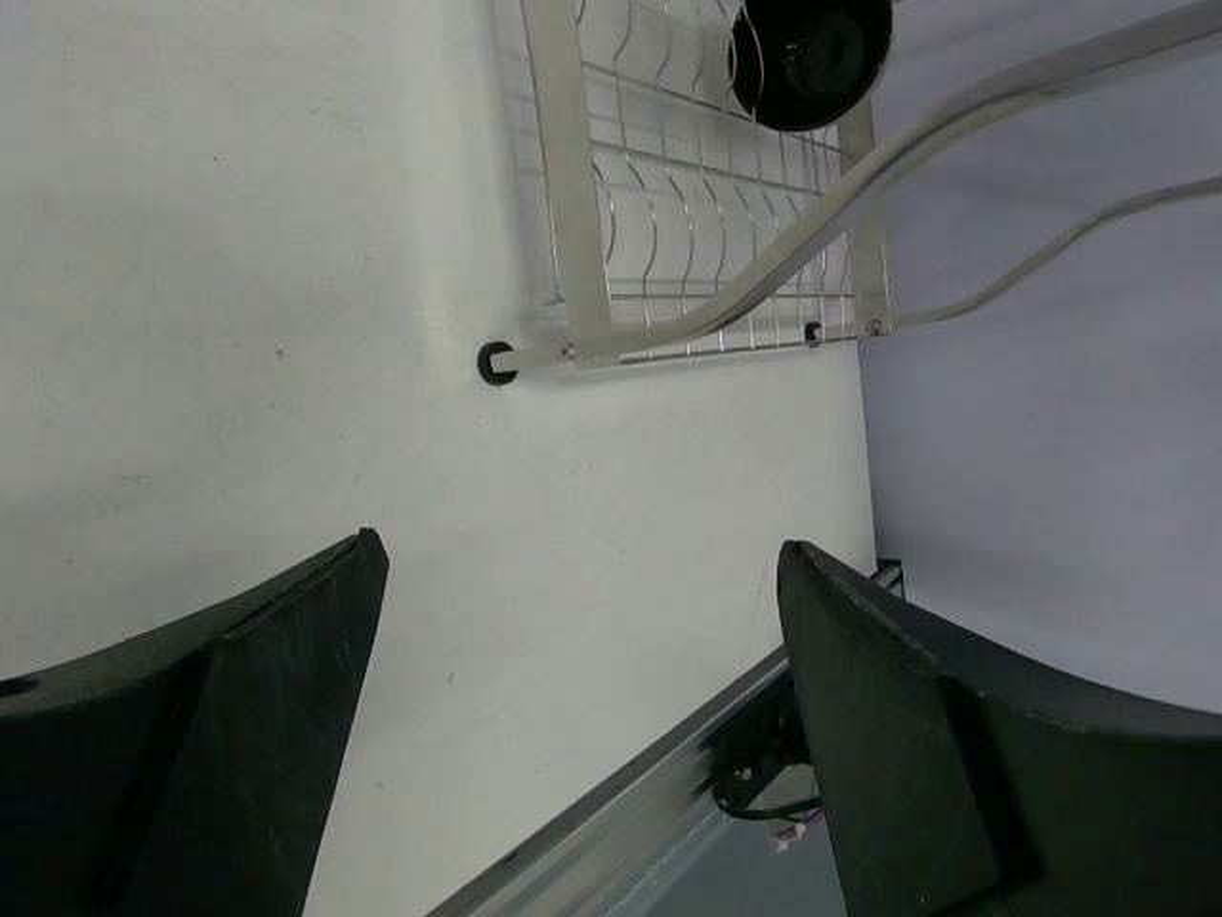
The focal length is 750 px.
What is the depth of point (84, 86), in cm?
26.5
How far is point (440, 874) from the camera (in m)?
0.376
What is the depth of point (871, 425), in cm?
82.3
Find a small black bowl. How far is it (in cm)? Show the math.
Position in the image: (808, 58)
Edge pixels: (730, 65), (883, 65)
Size in pixels = 883 − 730 = 153 px
Real size ≈ 10.7 cm
Distance = focal length × real size / size in pixels = 750 × 10.7 / 153 = 52.5 cm
